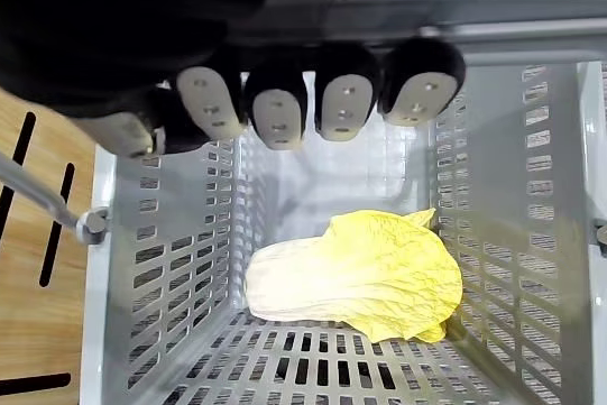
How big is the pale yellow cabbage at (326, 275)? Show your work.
Actual span ≈ 18.5 cm
Endpoints: (246, 275), (461, 275)
Span in pixels = 461 - 246 = 215 px
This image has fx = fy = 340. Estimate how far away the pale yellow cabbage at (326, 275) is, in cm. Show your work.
Depth = focal length · actual span / span in pixels = 340 · 18.5 / 215 = 29.3 cm
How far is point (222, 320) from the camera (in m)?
0.31
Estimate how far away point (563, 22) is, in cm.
7.1
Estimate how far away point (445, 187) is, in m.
0.29
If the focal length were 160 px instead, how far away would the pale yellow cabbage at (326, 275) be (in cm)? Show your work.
Depth = focal length · actual span / span in pixels = 160 · 18.5 / 215 = 13.8 cm
